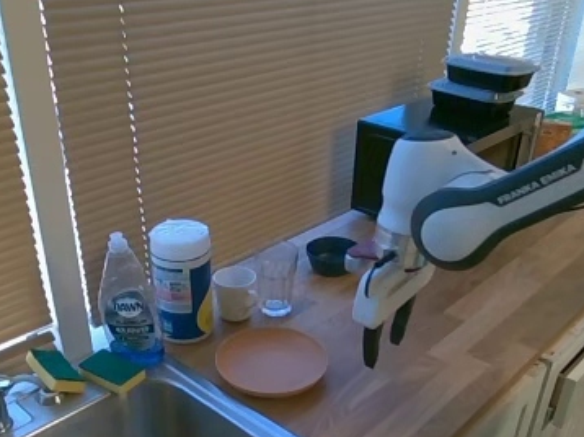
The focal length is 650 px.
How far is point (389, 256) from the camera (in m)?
0.90
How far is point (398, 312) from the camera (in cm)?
103.1
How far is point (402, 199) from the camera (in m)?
0.86
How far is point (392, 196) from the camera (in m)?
0.87
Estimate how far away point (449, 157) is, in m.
0.83
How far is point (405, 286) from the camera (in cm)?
94.8
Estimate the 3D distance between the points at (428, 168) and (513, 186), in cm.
14.3
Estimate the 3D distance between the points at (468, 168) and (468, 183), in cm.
4.8
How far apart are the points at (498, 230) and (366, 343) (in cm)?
30.0
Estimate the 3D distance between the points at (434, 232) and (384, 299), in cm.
16.3
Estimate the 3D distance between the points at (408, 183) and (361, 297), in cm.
16.4
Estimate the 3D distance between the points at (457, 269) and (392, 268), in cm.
12.9
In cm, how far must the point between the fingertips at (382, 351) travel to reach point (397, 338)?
4.1
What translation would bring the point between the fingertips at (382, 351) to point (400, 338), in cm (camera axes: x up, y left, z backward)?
2.0, -3.3, -1.8
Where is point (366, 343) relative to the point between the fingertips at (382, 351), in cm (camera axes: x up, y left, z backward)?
1.6, 3.7, 5.5
